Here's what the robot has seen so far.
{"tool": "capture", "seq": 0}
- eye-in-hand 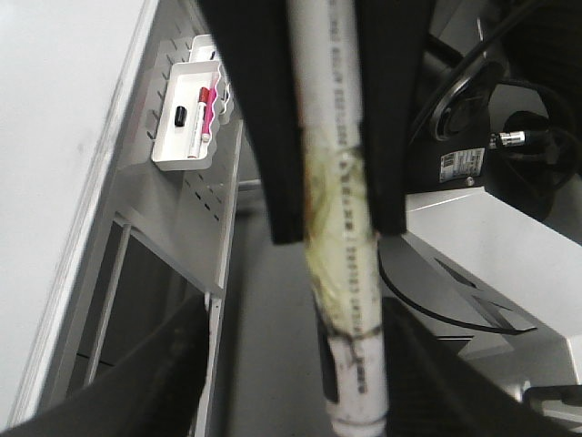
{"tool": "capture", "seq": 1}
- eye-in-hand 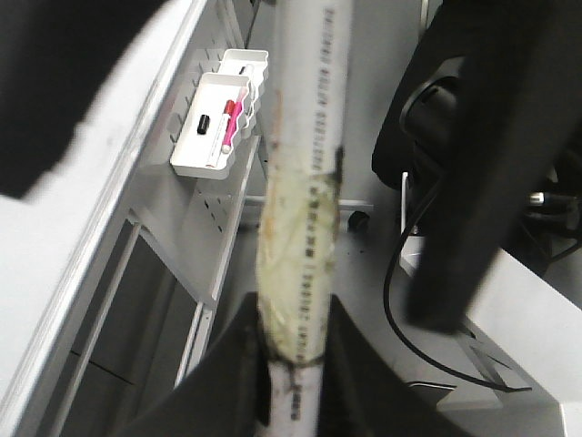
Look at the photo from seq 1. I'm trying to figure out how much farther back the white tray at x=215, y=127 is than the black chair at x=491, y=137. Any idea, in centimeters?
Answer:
By about 64.5 cm.
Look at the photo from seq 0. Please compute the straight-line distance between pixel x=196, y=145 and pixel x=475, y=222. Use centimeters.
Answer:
Around 40.2 cm.
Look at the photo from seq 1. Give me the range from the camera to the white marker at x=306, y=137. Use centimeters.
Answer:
Roughly 8.8 cm from the viewpoint.
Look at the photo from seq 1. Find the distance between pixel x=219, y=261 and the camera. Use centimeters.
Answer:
Maybe 87.8 cm.
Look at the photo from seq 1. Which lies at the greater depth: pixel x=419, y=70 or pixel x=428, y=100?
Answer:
It would be pixel x=419, y=70.
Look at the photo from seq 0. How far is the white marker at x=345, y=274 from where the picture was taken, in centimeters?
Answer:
It's roughly 9.0 cm from the lens.
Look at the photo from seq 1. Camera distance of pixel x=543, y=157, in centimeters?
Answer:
Pixel x=543, y=157 sits about 6.9 cm away.
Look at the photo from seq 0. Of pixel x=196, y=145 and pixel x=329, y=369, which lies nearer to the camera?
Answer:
Pixel x=329, y=369 is the nearer one.
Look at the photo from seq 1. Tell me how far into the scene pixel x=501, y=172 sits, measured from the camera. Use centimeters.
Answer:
Approximately 7.0 cm.
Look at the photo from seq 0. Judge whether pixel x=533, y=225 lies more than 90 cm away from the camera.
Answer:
no
